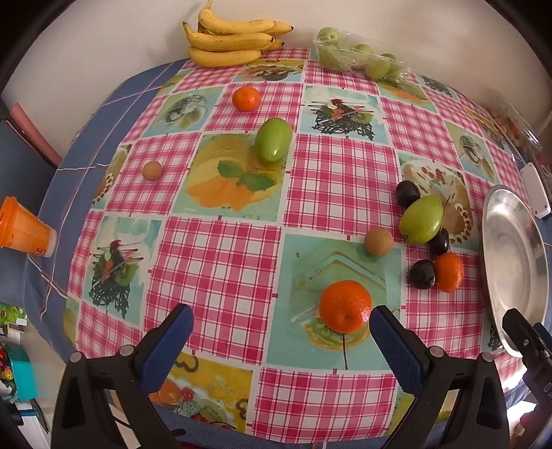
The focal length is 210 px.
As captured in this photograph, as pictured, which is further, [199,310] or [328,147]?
[328,147]

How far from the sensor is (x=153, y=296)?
0.177 metres

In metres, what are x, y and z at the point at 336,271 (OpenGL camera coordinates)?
(0.049, -0.025, -0.178)

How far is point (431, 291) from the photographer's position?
0.541 feet

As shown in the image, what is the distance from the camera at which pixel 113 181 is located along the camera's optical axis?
9.09 inches

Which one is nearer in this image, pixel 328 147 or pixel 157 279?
pixel 157 279

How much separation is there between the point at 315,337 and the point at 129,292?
0.191 metres

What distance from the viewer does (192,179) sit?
0.715ft

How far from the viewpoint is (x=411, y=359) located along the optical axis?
0.061 metres

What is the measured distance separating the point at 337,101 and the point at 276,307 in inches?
11.23

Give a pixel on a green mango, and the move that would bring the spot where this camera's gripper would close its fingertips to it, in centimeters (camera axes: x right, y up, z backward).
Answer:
[421,219], offset (12.5, 5.5, -2.4)

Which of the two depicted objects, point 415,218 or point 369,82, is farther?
point 369,82

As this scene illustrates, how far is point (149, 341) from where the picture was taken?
0.067m

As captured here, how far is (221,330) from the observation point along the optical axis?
16.6cm

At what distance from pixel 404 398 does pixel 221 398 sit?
16.7cm

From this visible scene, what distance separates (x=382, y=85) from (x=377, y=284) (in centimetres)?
34.1

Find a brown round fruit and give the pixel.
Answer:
(378, 241)

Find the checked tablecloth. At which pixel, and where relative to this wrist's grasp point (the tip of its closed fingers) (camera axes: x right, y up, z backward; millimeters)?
[214,263], offset (-59, 17, -55)

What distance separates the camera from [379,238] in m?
0.165

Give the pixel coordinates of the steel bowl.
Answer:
[514, 249]

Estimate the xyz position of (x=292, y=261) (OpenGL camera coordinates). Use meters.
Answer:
(0.011, -0.016, -0.182)
